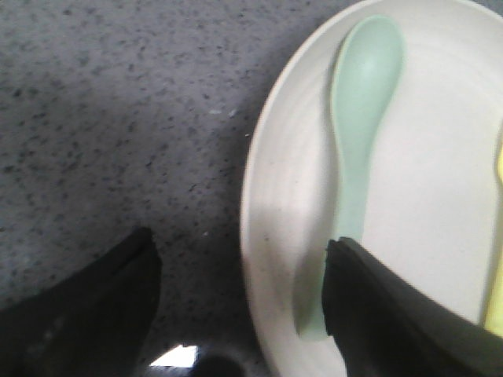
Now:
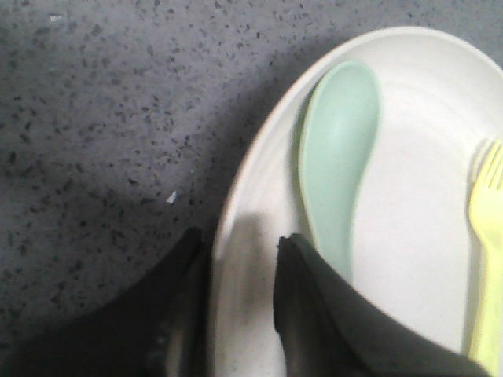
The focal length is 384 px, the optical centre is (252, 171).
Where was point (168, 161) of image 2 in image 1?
[230, 85]
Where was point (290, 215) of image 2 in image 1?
[323, 135]
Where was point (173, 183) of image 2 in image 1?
[232, 101]
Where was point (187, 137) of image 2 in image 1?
[245, 70]
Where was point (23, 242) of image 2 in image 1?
[131, 122]
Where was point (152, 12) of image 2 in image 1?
out of view
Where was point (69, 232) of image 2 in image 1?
[160, 121]
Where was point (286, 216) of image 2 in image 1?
[320, 135]
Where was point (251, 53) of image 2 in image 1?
[297, 14]
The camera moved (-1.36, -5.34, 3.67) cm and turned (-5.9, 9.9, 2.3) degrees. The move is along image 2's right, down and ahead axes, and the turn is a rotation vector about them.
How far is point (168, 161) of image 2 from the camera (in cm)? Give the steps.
Same point in image 1: (230, 85)
Lens distortion: small
Without the rotation = (230, 85) rotated by (5.9, -9.9, -2.3) degrees = (156, 42)
Parallax in y = 42 - 161 = -119 px
Pixels from centre = 42 - 171 = -129 px
Depth = (focal length * move down - pixels from centre * move ahead) / parallax = (384 * (-5.34) - (-129) * 3.67) / (-119) = (-2050.56 - (-473.43)) / (-119) = -1577.13 / (-119) = 13.3 cm
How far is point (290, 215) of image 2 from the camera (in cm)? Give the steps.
Same point in image 1: (323, 135)
Lens distortion: small
Without the rotation = (323, 135) rotated by (5.9, -9.9, -2.3) degrees = (254, 94)
Parallax in y = 94 - 215 = -121 px
Pixels from centre = 94 - 171 = -77 px
Depth = (focal length * move down - pixels from centre * move ahead) / parallax = (384 * (-5.34) - (-77) * 3.67) / (-121) = (-2050.56 - (-282.59)) / (-121) = -1767.97 / (-121) = 14.6 cm
